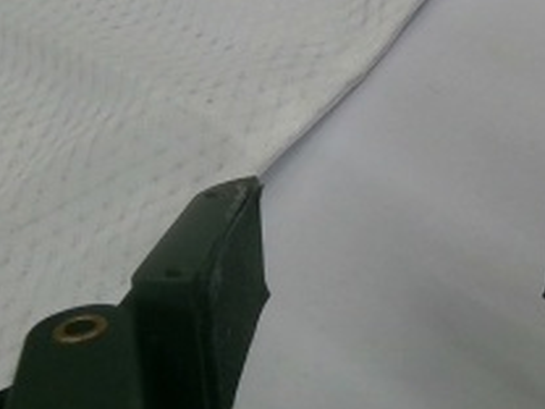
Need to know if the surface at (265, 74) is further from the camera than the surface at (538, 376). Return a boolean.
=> true
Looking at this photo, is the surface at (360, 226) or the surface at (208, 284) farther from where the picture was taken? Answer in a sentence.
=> Looking at the surface at (360, 226) and the surface at (208, 284), the one further back is the surface at (360, 226).
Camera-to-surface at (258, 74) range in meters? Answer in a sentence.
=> The image puts the surface at (258, 74) at a depth of 0.180 metres.
